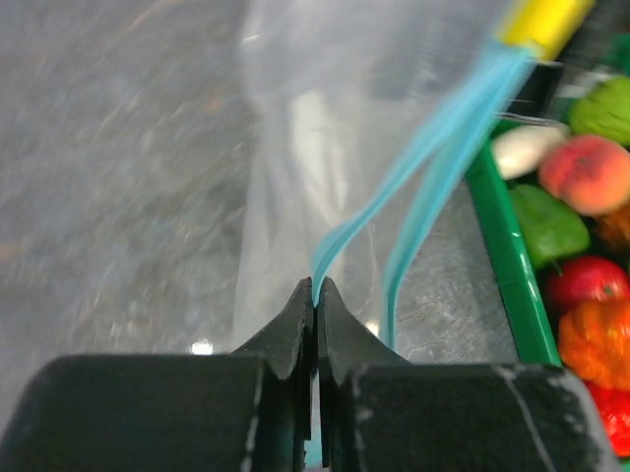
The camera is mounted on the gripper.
Prompt: How far should the jaws open to grab the green pepper at [554, 231], in centimeters? Digits only.
Response: 5.6

Prompt: how far away is the green pepper at [554, 231] from the camera in this shot
Measure in centimeters. Digits only.
Response: 37.3

Prompt: Work out how far the red apple at [585, 277] is from the green pepper at [554, 231]. Measure in centimeters. Digits only.
Response: 5.4

Prompt: In this picture, how far from the camera is the red apple at [585, 277], in centimeters? Digits only.
Response: 37.2

